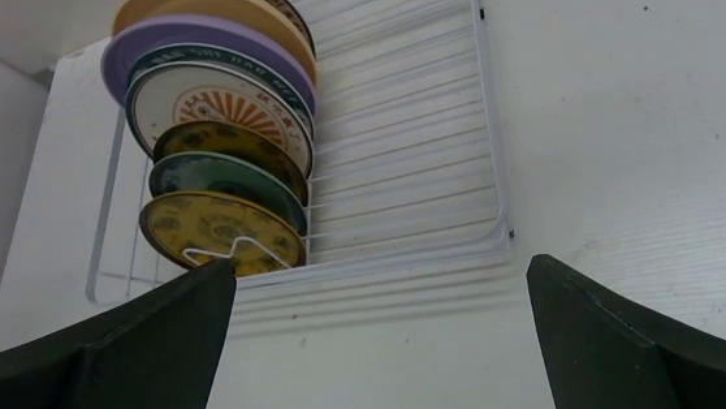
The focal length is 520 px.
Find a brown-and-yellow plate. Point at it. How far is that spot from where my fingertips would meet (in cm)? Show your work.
Where the fingertips would meet: pixel (380, 267), depth ≈ 14.9 cm
Brown-and-yellow plate: pixel (234, 141), depth ≈ 46.6 cm
Ahead = object depth - fingertip depth = 46.6 - 14.9 = 31.7 cm
Right of the fingertips ≈ -14.3 cm
Down from the fingertips ≈ -7.3 cm
Straight-line distance = √(ahead² + right² + down²) = √(31.7² + (-14.3)² + (-7.3)²) = 35.5 cm
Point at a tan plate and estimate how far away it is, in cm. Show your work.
Pixel: (189, 222)
Edge pixels: (139, 219), (303, 247)
Apparent size = √((303 - 139)² + (247 - 219)²) = 166 px
True size ≈ 14.8 cm
Distance from the camera = focal length × true size / apparent size = 520 × 14.8 / 166 = 46.4 cm
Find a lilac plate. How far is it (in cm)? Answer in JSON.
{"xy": [156, 33], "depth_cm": 42.1}
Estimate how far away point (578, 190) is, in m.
0.42
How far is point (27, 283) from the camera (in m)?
0.71
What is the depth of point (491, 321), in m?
0.42
